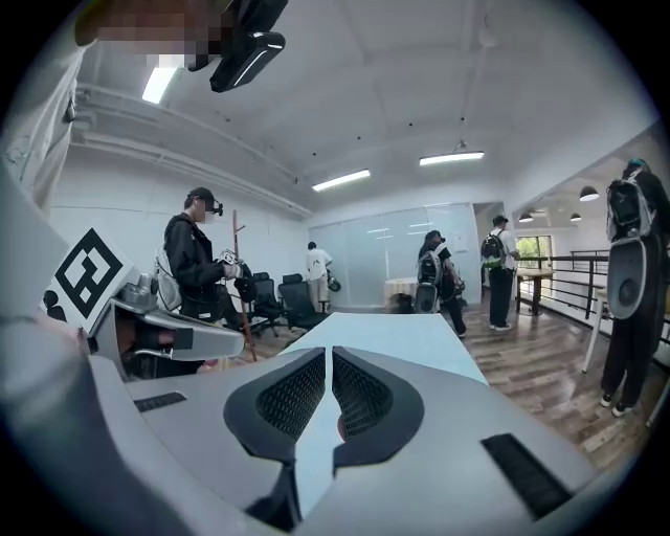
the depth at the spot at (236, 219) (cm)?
~121 cm

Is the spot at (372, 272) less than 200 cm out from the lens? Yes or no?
no

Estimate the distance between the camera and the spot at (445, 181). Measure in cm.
~301 cm

